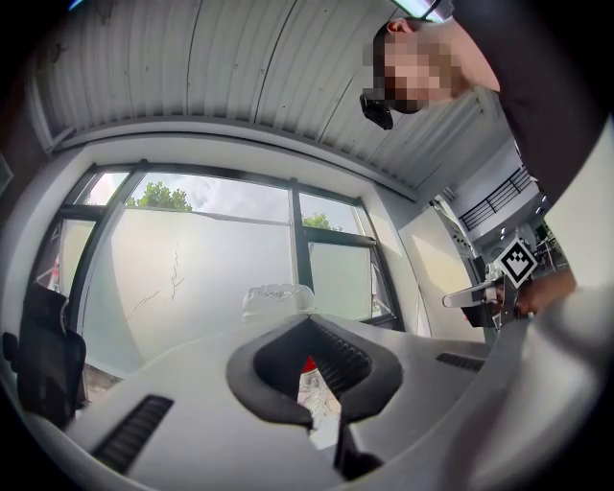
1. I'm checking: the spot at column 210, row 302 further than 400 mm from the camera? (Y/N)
Y
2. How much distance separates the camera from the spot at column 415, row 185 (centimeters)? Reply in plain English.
The spot at column 415, row 185 lies at roughly 206.6 cm from the camera.
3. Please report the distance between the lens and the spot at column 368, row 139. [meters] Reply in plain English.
Seen from the camera, the spot at column 368, row 139 lies at a depth of 1.411 m.
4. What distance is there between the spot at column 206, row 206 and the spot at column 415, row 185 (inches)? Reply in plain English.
The spot at column 415, row 185 lies at a distance from the spot at column 206, row 206 of about 118.2 in.
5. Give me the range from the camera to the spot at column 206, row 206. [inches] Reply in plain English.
The camera is separated from the spot at column 206, row 206 by 41.0 in.
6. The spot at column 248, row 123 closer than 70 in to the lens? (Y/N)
Y
